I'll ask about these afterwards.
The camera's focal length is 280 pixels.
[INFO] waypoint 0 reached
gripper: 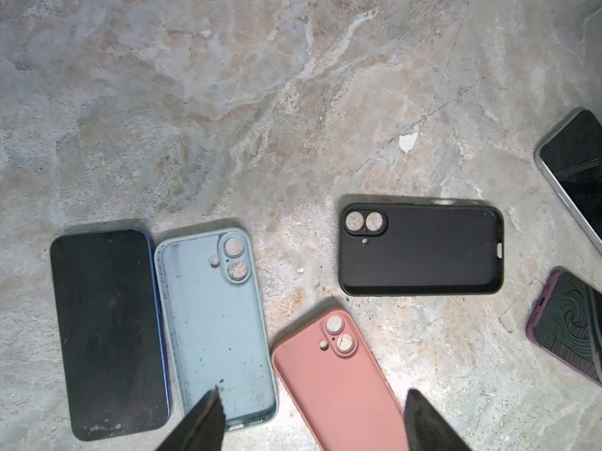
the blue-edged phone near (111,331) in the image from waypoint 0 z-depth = 215 millimetres
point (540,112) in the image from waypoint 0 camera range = 266 millimetres
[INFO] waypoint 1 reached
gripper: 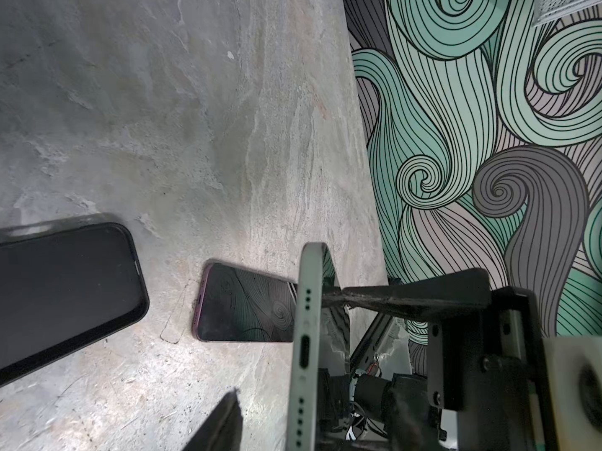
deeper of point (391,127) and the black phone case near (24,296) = point (391,127)
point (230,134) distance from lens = 313 millimetres
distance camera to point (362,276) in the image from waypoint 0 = 241 millimetres
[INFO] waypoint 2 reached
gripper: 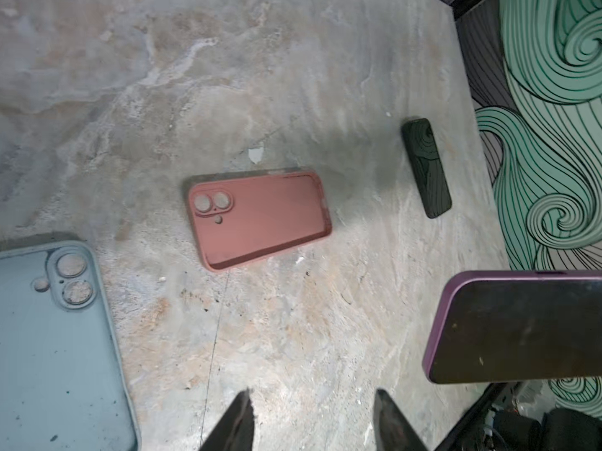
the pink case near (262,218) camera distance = 287 millimetres
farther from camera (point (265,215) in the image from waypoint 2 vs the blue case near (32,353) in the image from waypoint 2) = point (265,215) in the image from waypoint 2
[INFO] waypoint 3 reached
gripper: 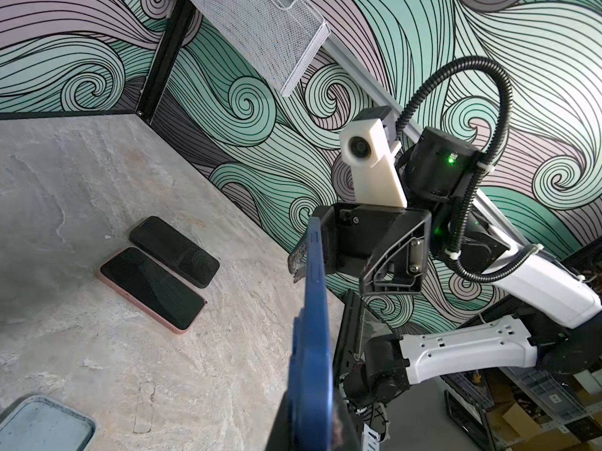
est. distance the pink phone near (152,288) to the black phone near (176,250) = 89 millimetres
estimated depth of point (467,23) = 547 millimetres
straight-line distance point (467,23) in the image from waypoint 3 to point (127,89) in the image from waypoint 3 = 762 millimetres
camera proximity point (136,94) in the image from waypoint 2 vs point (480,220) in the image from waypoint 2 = point (136,94) in the image from waypoint 2
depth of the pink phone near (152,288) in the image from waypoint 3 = 433 millimetres
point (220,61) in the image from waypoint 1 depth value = 307 millimetres
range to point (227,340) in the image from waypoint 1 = 283 millimetres
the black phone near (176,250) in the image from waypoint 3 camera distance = 508 millimetres
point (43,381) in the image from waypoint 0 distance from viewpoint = 217 millimetres
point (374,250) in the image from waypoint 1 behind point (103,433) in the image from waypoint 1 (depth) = 393 millimetres
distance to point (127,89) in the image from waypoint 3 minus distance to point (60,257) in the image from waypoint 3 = 325 millimetres
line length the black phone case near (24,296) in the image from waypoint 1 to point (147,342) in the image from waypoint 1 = 86 millimetres
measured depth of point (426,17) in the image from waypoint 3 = 563 millimetres
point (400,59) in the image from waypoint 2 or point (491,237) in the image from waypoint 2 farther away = point (491,237) in the image from waypoint 2
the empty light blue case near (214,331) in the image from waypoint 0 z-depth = 227 millimetres
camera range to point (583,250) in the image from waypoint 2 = 557 millimetres
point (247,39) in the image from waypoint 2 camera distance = 317 millimetres
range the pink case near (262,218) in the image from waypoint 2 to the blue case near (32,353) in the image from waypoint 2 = 188 millimetres
